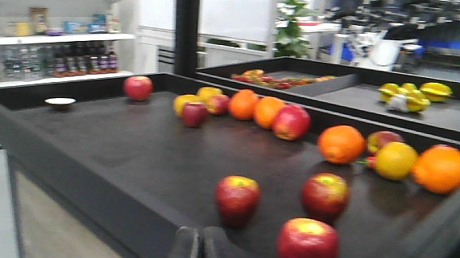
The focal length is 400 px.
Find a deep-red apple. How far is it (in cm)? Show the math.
Pixel: (307, 240)
Edge pixels: (277, 249), (337, 249)
Size in the image = 337 - 277 = 60 px
True size: about 7.5 cm
Distance from the camera = focal length * true size / size in the image = 400 * 7.5 / 60 = 50.0 cm
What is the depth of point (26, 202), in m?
1.150
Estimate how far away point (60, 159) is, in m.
0.739
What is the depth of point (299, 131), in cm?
105.0
